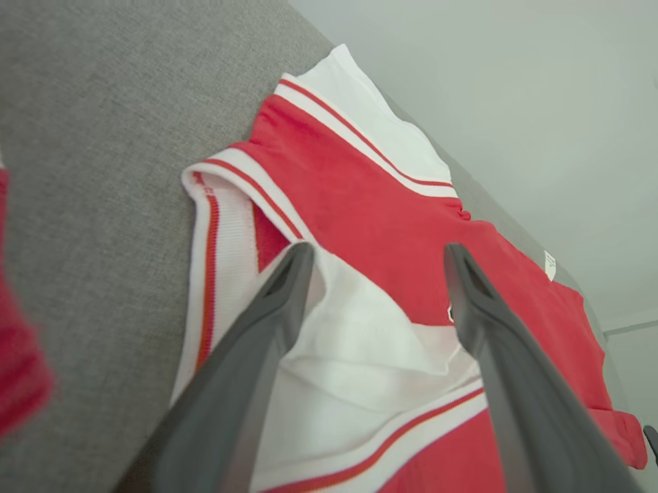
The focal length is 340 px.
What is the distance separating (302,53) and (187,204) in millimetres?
125

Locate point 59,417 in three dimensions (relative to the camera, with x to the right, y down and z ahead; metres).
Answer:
(-0.056, 0.036, 0.074)

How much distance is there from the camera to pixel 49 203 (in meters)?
0.09

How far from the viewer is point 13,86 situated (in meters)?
0.09

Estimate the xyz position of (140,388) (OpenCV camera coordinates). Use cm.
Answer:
(-4.5, 3.4, 8.5)

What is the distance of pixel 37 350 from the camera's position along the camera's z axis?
0.248 ft

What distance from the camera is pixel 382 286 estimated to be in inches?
5.74

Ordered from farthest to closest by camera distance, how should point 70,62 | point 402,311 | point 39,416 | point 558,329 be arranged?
point 558,329 → point 402,311 → point 70,62 → point 39,416

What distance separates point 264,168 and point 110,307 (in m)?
0.06

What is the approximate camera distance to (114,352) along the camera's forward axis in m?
0.08

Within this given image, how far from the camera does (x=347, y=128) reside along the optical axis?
0.17 m

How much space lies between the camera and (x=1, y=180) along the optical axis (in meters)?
0.08

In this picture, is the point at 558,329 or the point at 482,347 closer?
the point at 482,347

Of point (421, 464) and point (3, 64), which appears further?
point (421, 464)

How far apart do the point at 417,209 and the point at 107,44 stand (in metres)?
0.15

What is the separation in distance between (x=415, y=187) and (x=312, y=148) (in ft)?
0.24

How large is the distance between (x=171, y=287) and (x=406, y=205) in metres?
0.12

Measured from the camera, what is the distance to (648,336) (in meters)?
0.75

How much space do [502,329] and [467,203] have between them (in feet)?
0.69

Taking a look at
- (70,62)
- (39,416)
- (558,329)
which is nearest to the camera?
(39,416)

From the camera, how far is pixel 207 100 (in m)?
0.13

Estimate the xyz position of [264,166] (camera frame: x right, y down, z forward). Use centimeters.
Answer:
(-2.3, -2.8, 12.1)

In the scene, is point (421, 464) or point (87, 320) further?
point (421, 464)
